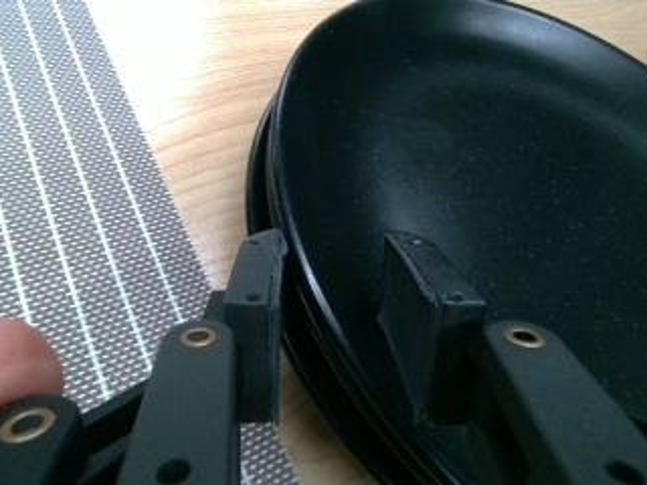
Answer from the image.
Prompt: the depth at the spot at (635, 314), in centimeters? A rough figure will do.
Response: about 17 centimeters

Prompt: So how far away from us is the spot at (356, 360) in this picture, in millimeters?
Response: about 87 millimeters

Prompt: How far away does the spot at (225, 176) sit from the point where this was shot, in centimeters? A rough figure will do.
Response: about 16 centimeters

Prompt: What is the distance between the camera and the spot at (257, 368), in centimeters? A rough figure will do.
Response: about 7 centimeters

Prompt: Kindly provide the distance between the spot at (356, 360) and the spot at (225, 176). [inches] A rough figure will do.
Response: about 4 inches

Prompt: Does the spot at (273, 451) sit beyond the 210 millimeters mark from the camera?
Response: no

